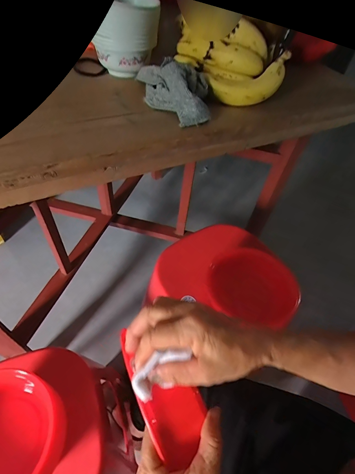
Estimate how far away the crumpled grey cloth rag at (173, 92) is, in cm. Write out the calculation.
Endpoints: (138, 71), (210, 117)
Real size ≈ 13.3 cm
Size in the image = √((210 − 138)² + (117 − 71)²) = 85 px
Focal length ≈ 270 px
Distance from the camera = focal length × real size ÷ size in the image = 270 × 13.3 ÷ 85 = 42.2 cm
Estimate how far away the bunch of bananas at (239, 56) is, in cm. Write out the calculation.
Endpoints: (174, 57), (291, 57)
Real size ≈ 19.5 cm
Size in the image = 291 − 174 = 117 px
Distance from the camera = focal length × real size ÷ size in the image = 270 × 19.5 ÷ 117 = 45.0 cm
